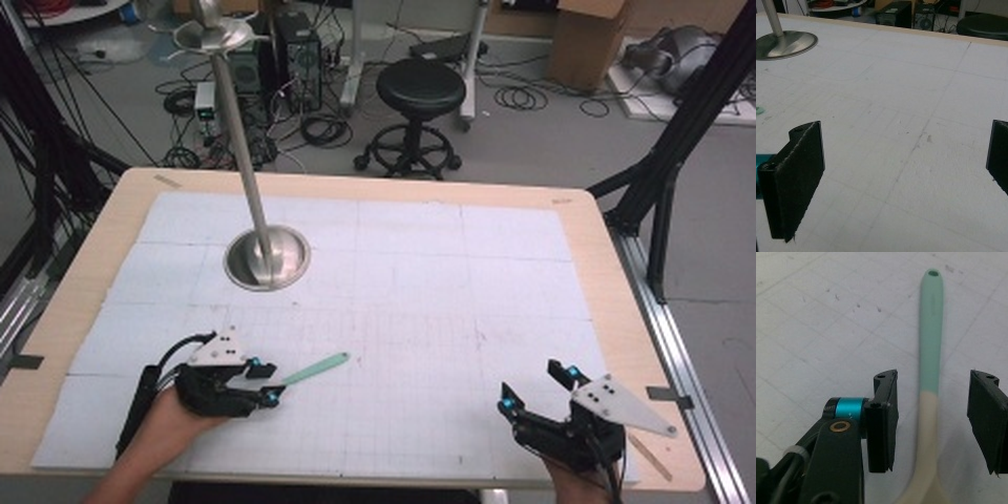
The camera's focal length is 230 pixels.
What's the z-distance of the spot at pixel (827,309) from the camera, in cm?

15.3

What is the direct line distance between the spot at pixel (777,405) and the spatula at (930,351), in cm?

8.7

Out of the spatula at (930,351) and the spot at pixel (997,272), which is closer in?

spatula at (930,351)

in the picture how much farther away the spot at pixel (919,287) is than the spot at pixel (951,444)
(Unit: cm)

5.7

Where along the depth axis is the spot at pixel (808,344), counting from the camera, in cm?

13.9

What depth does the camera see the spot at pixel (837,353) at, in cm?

13.6

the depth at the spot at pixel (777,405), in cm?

12.0

